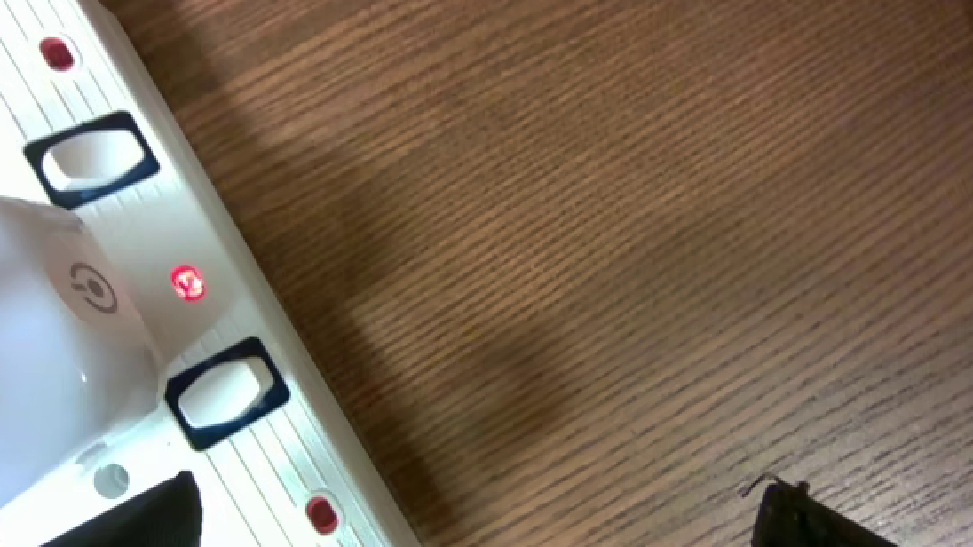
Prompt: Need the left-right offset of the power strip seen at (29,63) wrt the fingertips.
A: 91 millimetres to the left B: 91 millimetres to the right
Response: A

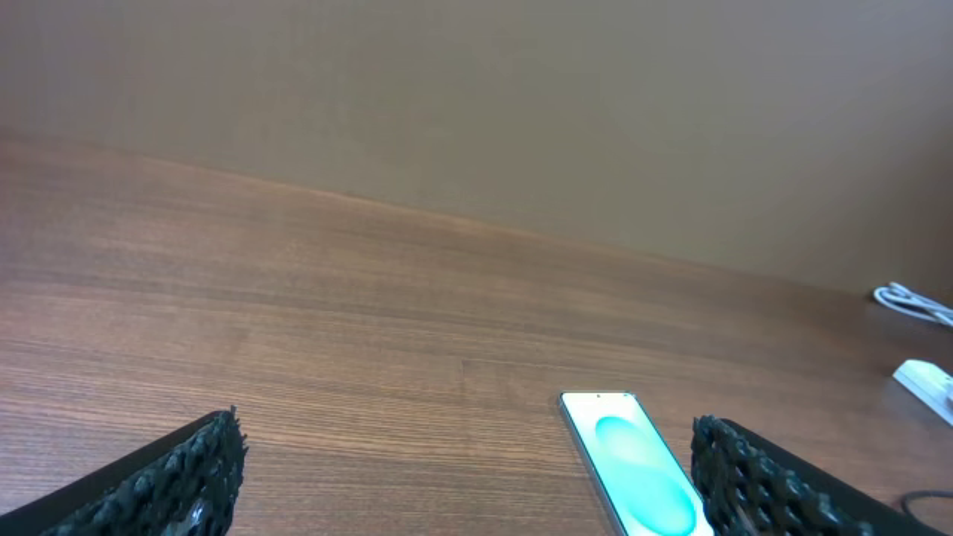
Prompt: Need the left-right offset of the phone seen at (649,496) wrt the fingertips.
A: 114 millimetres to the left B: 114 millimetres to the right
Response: B

